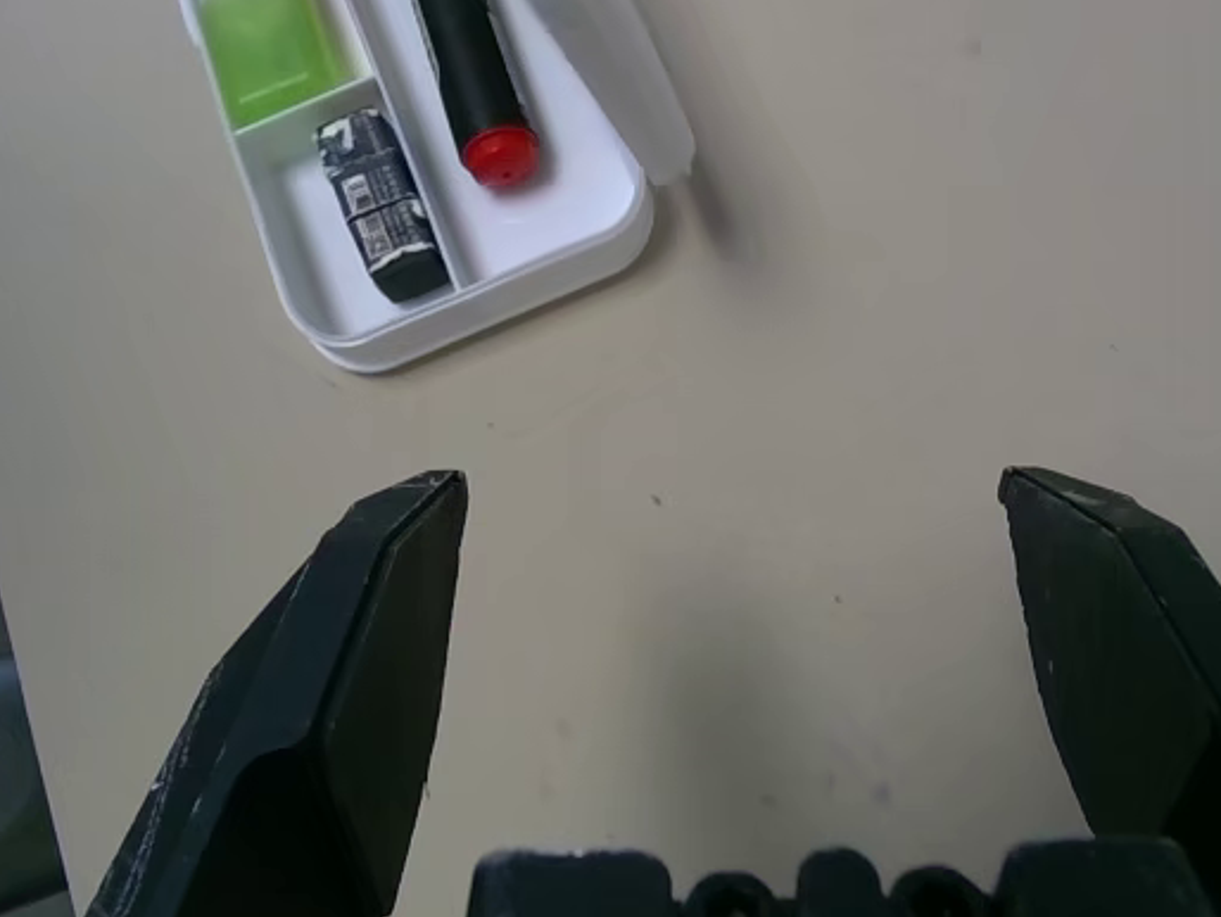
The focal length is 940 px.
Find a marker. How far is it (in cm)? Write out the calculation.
Location: (495, 136)
Edges: (426, 40), (493, 17)
Apparent size = sqrt((493 - 426)^2 + (40 - 17)^2) = 71 px
True size ≈ 1.7 cm
Depth = focal length * true size / apparent size = 940 * 1.7 / 71 = 22.5 cm
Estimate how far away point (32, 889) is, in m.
0.335
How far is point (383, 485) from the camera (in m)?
0.209
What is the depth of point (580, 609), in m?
0.198
